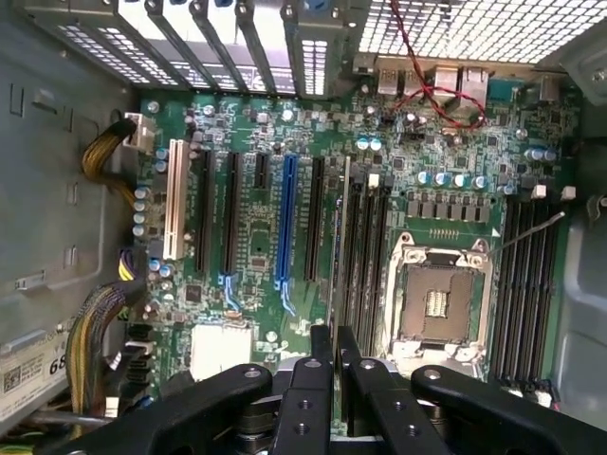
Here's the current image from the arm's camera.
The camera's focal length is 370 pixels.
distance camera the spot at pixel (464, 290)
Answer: Estimated at 276 mm.
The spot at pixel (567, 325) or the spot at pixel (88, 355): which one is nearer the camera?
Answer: The spot at pixel (88, 355).
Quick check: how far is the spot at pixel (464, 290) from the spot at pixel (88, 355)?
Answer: Somewhere around 250 mm.
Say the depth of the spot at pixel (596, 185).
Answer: 250 mm, roughly.
